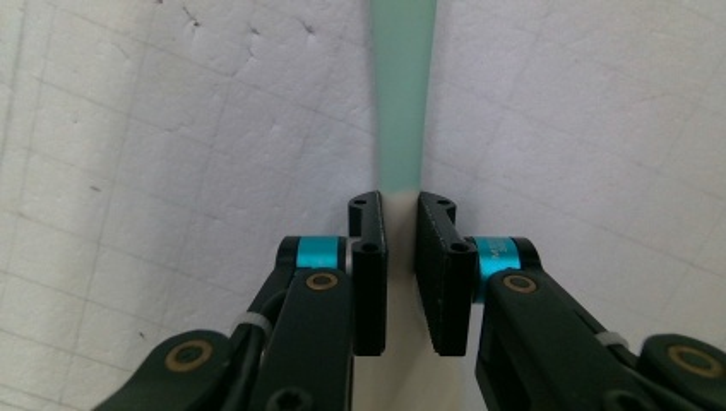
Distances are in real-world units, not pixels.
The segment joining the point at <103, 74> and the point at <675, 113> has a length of 16 cm.
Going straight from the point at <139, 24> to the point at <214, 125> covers 3 cm.
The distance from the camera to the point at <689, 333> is 12 cm.
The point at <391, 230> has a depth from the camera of 9 cm.
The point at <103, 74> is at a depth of 10 cm.
